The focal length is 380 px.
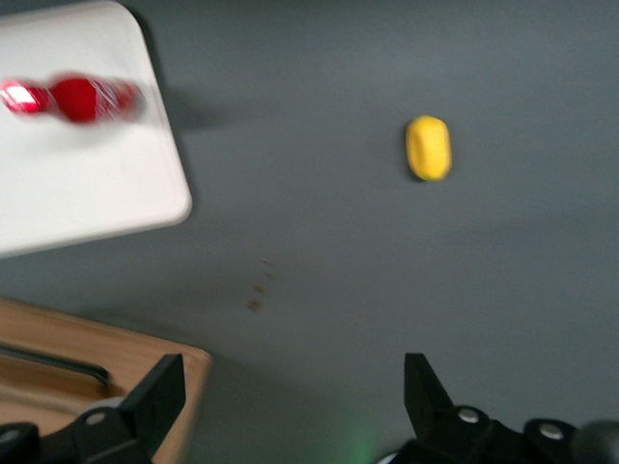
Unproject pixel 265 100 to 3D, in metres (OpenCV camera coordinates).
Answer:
(-0.055, -0.167, 0.474)

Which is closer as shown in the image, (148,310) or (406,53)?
(406,53)

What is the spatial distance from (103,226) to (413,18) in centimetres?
48.5

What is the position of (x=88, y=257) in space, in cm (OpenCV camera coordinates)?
(-31.1, 3.6, 52.7)

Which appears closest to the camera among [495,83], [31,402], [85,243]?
[31,402]

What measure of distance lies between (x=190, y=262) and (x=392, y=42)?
39.7 centimetres

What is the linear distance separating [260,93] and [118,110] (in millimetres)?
167

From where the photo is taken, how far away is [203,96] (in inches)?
18.48

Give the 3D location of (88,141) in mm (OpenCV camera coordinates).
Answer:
(-281, -116, 477)

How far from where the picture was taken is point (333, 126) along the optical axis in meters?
0.488

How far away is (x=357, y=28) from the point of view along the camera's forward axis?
0.453m

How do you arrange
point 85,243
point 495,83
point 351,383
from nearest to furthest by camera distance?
point 495,83 → point 85,243 → point 351,383

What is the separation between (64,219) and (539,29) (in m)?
0.667

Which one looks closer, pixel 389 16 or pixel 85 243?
pixel 389 16

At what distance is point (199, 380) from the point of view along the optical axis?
0.526 metres

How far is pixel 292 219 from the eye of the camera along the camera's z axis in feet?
1.718

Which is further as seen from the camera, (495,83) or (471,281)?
(471,281)

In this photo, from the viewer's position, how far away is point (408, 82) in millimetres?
475

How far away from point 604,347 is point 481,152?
414 mm

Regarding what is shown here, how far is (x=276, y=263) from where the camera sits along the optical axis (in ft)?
1.782

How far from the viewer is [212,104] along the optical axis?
1.551 ft

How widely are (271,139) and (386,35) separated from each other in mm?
191

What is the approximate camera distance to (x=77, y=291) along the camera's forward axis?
1.778 feet
